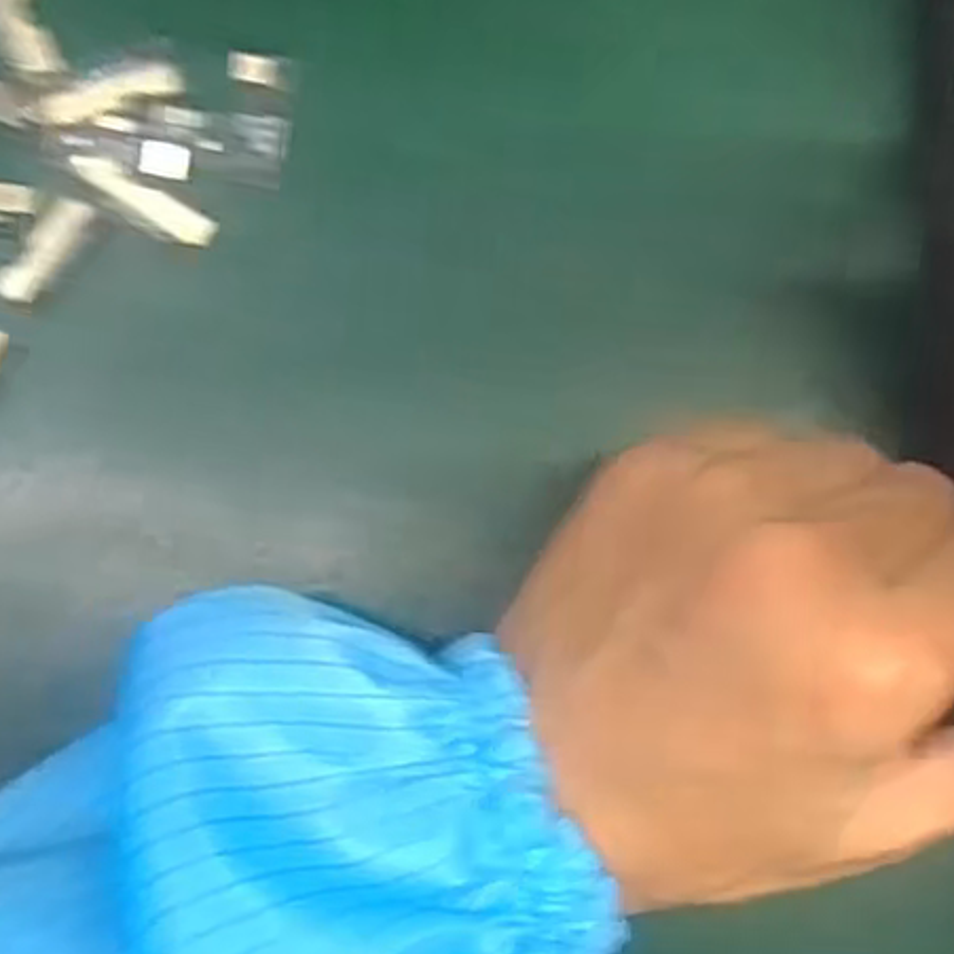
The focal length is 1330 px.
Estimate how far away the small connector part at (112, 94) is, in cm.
26.1
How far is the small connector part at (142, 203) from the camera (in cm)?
26.3
